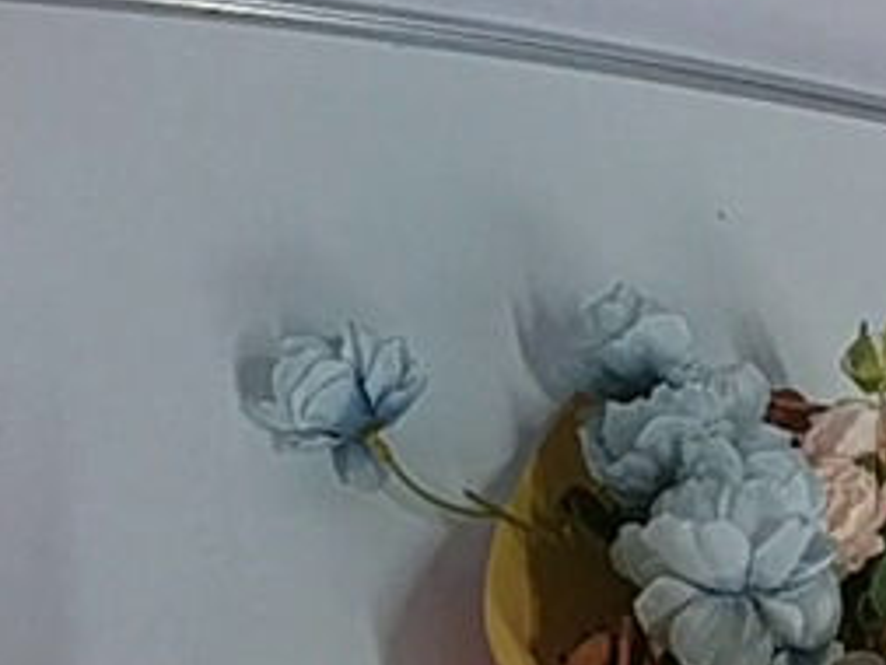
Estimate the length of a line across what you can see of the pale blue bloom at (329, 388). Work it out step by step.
Physical size ≈ 4.9 cm
Endpoints: (274, 361), (393, 420)
Size in the image = √((393 - 274)² + (420 - 361)²) = 133 px
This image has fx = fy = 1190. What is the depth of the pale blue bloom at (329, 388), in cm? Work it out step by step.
Depth = focal length × physical size / size in the image = 1190 × 4.9 / 133 = 43.8 cm
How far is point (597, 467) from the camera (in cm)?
43.9
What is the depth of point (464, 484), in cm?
46.0
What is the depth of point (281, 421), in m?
0.425
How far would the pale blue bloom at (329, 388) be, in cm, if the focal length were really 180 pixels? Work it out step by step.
Depth = focal length × physical size / size in the image = 180 × 4.9 / 133 = 6.6 cm
